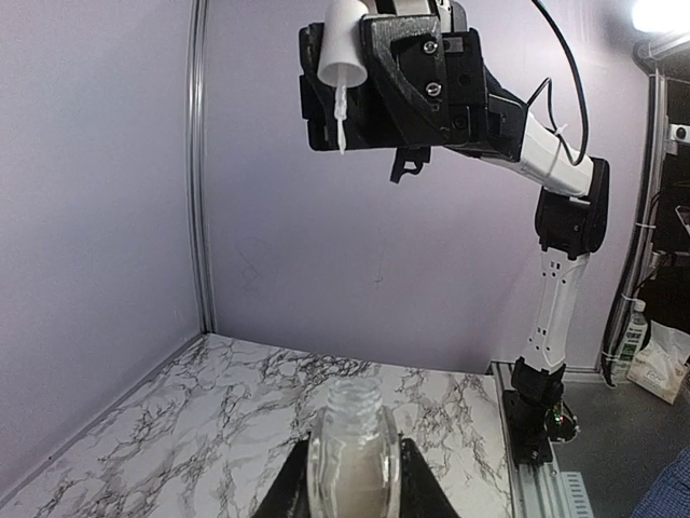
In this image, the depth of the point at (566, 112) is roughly 59.1 cm.
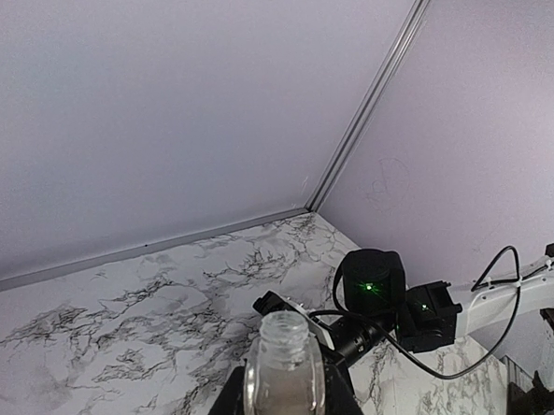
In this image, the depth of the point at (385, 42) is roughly 69.3 cm.
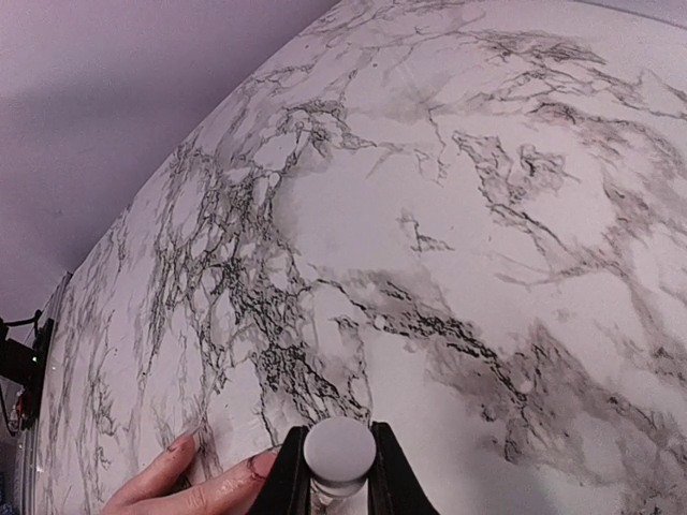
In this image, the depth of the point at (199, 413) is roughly 18.6 cm.
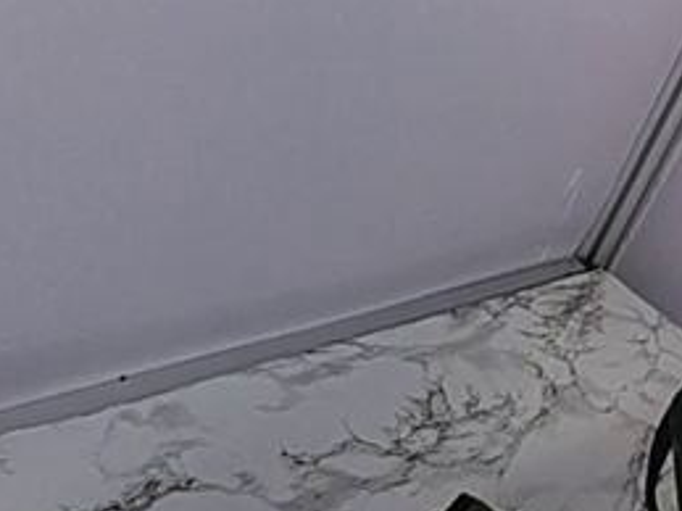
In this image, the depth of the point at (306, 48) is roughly 50.6 cm.
